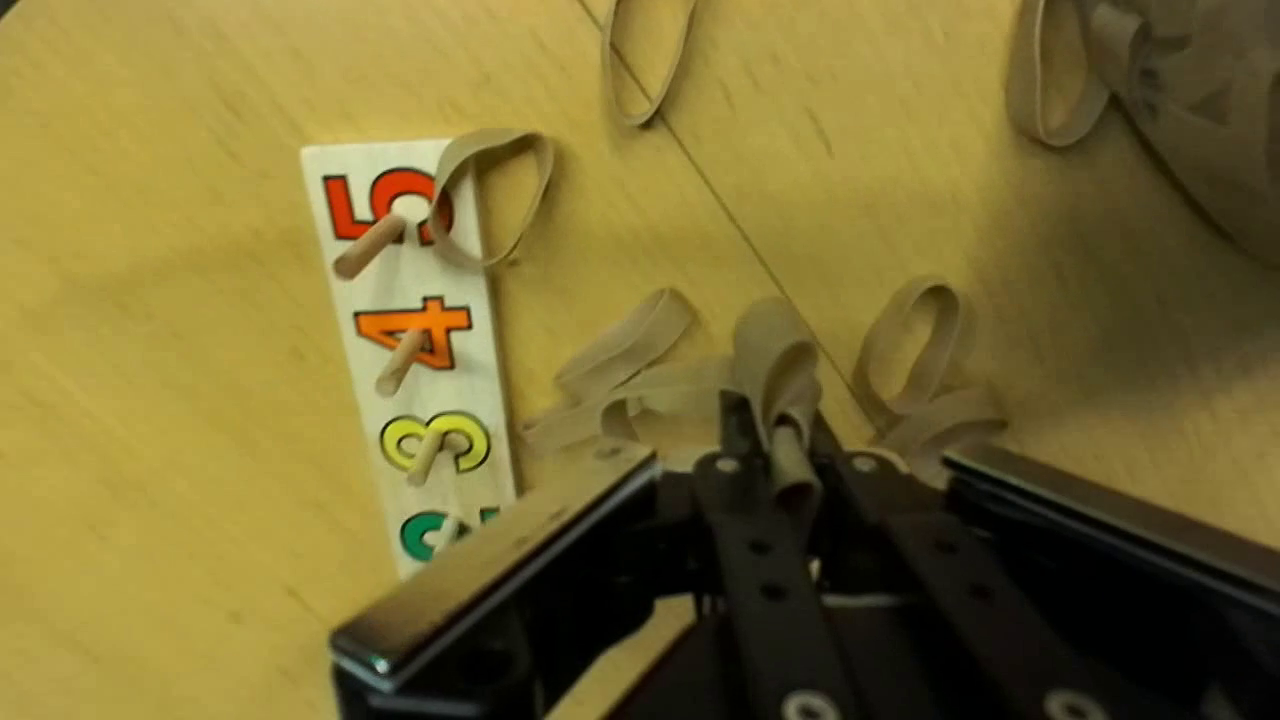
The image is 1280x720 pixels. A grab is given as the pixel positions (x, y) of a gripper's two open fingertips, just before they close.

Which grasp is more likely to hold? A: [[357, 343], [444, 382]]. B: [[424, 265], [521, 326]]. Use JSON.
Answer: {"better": "A", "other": "misses"}

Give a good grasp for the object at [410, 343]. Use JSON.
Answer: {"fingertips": [[361, 342], [437, 384]]}

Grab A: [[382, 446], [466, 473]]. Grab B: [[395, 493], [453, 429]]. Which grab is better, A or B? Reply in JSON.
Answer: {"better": "A", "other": "slips"}

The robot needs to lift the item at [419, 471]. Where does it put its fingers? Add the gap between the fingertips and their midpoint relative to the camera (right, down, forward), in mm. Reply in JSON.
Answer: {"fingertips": [[388, 445], [461, 472]], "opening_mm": 29, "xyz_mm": [-81, 37, 277]}

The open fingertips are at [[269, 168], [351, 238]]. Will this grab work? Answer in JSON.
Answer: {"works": false, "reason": "finger_hits_object"}

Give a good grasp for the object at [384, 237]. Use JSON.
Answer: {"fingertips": [[340, 205], [408, 275]]}

